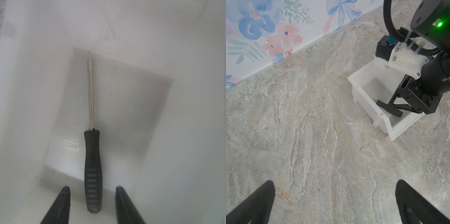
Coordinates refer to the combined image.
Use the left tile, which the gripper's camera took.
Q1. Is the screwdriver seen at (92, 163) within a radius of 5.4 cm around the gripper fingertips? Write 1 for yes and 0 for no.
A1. 1

